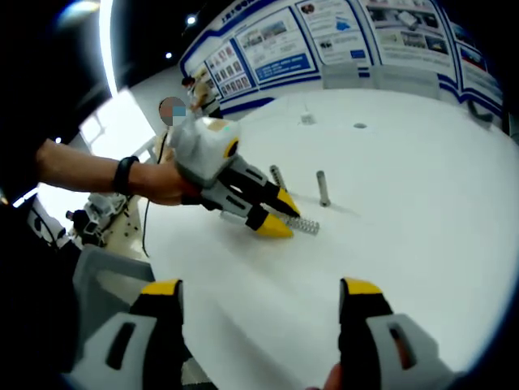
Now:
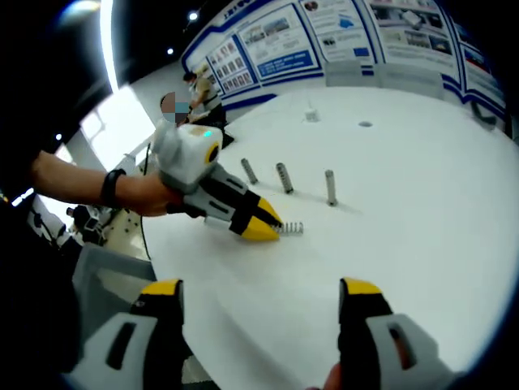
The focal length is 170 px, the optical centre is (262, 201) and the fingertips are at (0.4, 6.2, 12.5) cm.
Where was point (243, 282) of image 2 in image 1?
[246, 282]
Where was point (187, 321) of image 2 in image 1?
[187, 321]
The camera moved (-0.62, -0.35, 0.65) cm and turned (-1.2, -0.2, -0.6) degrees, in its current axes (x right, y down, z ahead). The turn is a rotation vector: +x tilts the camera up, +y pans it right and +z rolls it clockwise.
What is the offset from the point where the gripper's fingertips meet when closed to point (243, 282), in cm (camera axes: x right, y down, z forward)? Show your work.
Same point in image 1: (246, 282)
Lens distortion: small
Corrected for the turn = (246, 282) rotated by (1.2, 0.2, 0.6) degrees = (246, 277)
Shift in y = 277 − 282 = -5 px, too small to triangulate
Depth by eye ≈ 20.1 cm
Right of the camera ≈ -2.4 cm
Down from the camera ≈ 10.4 cm
From the fingertips = (right, down, depth) − fingertips = (-2.4, 10.4, 20.1) − (0.4, 6.2, 12.5) = (-2.8, 4.2, 7.6) cm
Between the fingers? no
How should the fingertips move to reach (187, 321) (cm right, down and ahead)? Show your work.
Same point in image 1: (187, 321)
Lens distortion: too large to triangulate
Depth by eye ≈ 17.8 cm
Right of the camera ≈ -10.4 cm
Down from the camera ≈ 16.7 cm
From the fingertips = (right, down, depth) − fingertips = (-10.4, 16.7, 17.8) − (0.4, 6.2, 12.5) = (-10.8, 10.5, 5.3) cm
Between the fingers? no
